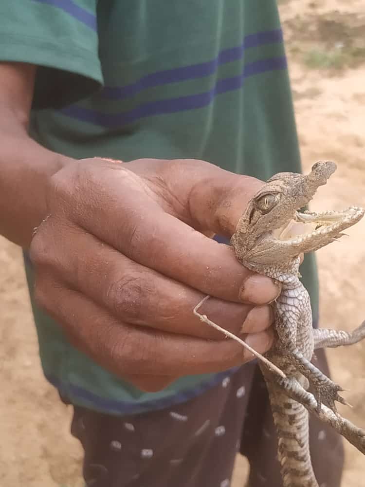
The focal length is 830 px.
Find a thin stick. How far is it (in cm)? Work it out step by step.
Position in the image: (236, 339)
Edge pixels: (195, 307), (285, 378)
Apparent size = sqrt((285 - 195)^2 + (378 - 307)^2) = 115 px
Physical size: about 4.3 cm
Distance from the camera = focal length * physical size / apparent size = 830 * 4.3 / 115 = 31.0 cm
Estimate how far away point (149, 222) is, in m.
0.304
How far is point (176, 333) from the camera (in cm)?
31.4
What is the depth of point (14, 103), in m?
0.350
